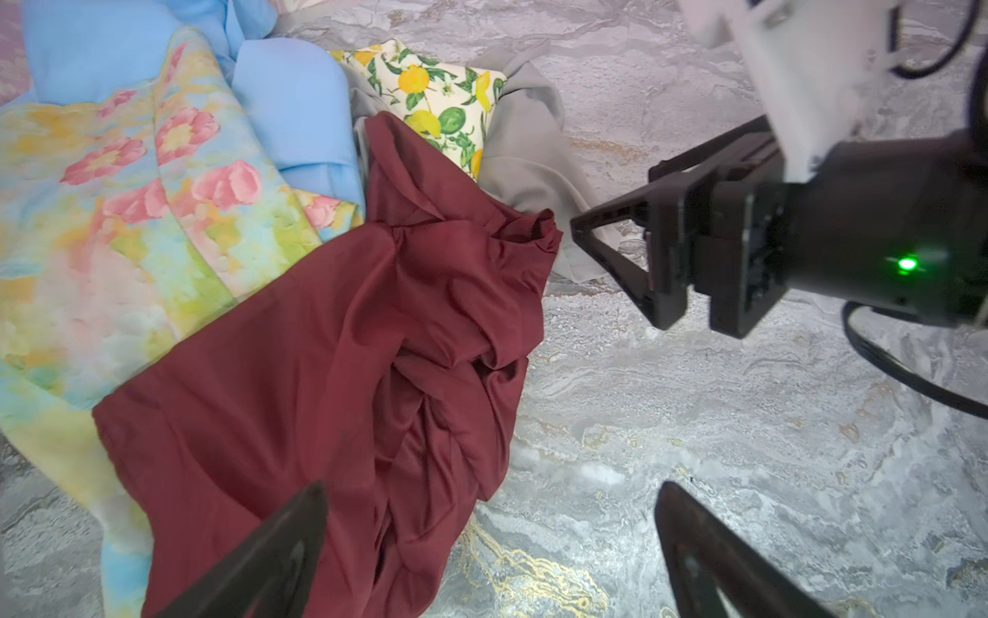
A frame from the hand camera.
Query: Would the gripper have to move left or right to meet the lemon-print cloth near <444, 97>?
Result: Hmm, left.
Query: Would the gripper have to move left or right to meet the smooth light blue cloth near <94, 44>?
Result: Hmm, left.
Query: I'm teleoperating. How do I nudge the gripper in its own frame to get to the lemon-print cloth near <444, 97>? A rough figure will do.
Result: You'd move 3 centimetres left, 10 centimetres up and 24 centimetres forward.
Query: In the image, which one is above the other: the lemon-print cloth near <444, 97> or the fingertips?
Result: In the image, the lemon-print cloth near <444, 97> is above the fingertips.
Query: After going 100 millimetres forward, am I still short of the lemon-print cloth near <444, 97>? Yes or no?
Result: yes
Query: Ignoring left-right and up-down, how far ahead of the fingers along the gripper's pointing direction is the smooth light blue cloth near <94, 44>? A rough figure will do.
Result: Around 27 centimetres forward.
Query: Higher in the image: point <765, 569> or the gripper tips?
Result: The gripper tips are higher in the image.
